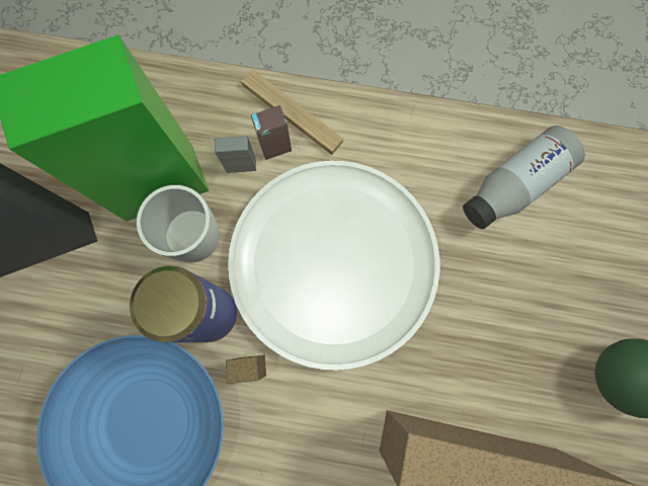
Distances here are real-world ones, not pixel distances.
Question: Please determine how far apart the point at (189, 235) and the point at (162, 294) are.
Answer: 147 mm.

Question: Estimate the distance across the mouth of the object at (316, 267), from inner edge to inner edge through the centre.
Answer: 190 mm.

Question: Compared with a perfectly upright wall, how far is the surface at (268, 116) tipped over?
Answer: 90 deg.

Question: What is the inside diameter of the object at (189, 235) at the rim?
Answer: 56 mm.

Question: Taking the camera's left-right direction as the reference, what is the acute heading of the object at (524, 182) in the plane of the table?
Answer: 38 deg.

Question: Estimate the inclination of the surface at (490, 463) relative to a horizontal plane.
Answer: 0 deg.

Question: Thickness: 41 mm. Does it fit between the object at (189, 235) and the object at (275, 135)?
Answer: Yes.

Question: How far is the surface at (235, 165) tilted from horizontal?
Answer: 90 deg.

